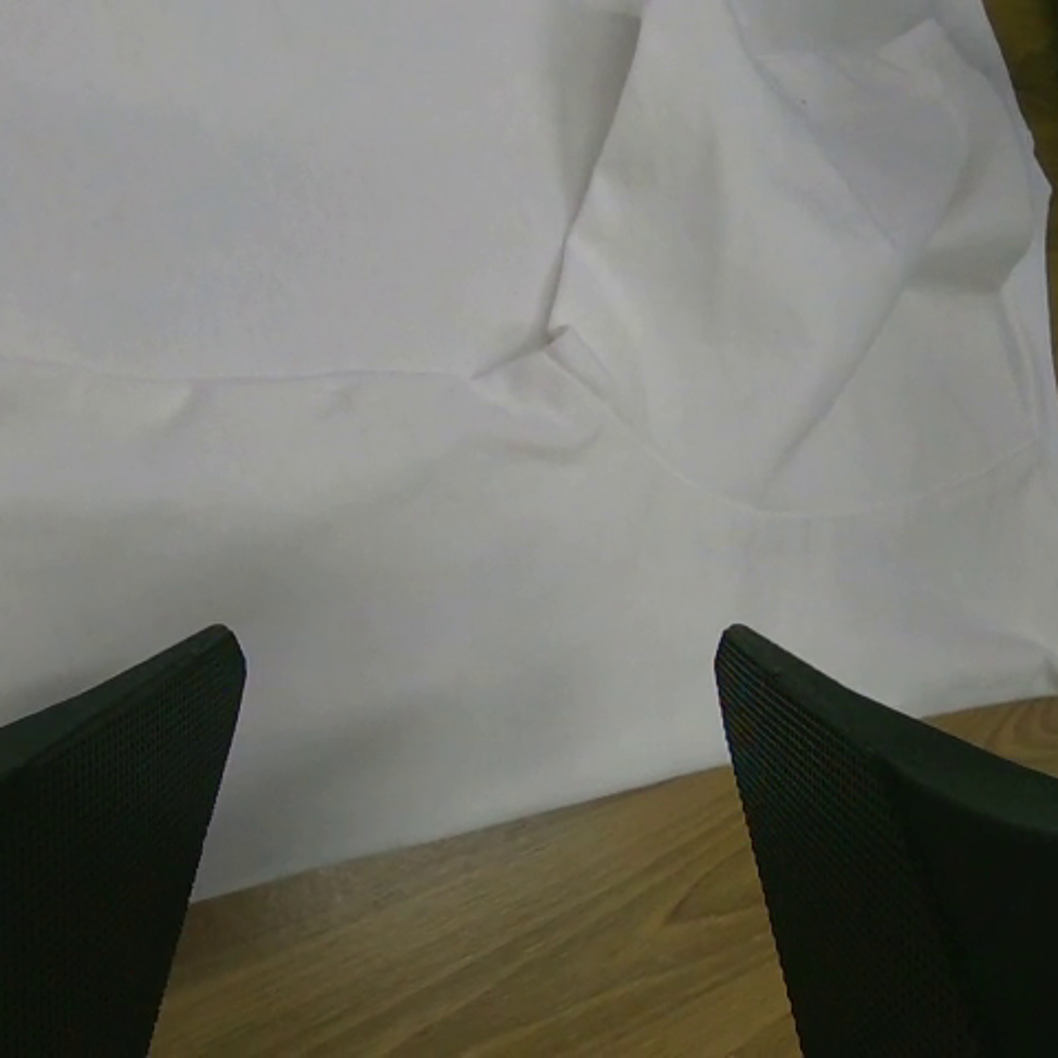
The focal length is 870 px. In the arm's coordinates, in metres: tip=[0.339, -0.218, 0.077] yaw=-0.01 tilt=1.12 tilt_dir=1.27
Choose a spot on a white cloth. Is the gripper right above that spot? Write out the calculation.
White cloth: at (188, 336)
Where the gripper would land: (355, 657)
Error right in the picture ~ -0.042 m
Error up in the picture ~ 0.070 m
Picture right, in the arm's axes = (cos(yaw), sin(yaw)) = (cos(-0.01), sin(-0.01)) = (1.000, -0.010)
Picture up, in the arm's axes = (-sin(yaw), cos(yaw)) = (0.010, 1.000)
Move = error right * picture right + error up * picture up = -0.042 * (1.000, -0.010) + 0.070 * (0.010, 1.000) = (-0.041, 0.070) m
Target = tip + move = (0.339, -0.218) + (-0.041, 0.070) = (0.298, -0.148) m
Length of the move = sqrt((-0.041)**2 + 0.070**2) = 0.081 m
Lined up (within 0.02 m)? 0.081 >= 0.02, so no
